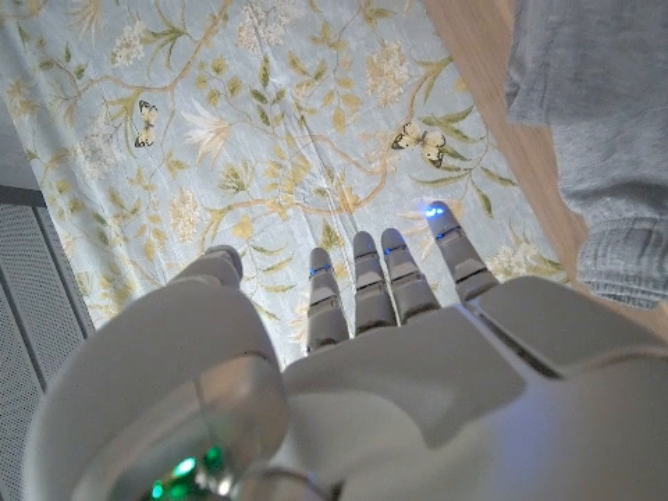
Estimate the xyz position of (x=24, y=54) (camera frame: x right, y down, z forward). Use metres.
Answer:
(-0.670, -0.388, 0.687)

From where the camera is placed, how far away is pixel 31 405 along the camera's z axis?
104.0 centimetres

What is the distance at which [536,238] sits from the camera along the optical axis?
45.5 cm

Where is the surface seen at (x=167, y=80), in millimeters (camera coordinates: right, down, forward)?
(-318, -299, 603)

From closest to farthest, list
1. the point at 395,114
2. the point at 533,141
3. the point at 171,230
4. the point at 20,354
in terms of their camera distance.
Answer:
the point at 533,141 → the point at 395,114 → the point at 171,230 → the point at 20,354

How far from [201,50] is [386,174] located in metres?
0.410

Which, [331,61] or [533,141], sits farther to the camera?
[331,61]

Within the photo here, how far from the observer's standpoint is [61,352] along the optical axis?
117.6 cm

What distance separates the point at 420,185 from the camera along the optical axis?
1.613 ft

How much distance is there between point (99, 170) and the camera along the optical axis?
0.641m

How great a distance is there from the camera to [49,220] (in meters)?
1.353

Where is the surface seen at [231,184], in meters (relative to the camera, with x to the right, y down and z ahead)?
(-0.187, -0.110, 0.570)

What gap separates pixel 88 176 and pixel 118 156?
0.083 m

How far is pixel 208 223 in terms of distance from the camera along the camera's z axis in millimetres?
582

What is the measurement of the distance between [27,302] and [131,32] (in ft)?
3.542

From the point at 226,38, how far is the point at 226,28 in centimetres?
1.6

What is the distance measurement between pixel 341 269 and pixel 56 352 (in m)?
1.274

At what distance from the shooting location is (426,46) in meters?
0.491

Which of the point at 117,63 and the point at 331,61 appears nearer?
the point at 331,61

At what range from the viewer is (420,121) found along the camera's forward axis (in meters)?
0.492

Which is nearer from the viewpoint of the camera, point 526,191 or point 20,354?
point 526,191

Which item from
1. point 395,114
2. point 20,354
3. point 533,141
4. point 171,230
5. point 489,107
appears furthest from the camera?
point 20,354

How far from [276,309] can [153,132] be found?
398 mm
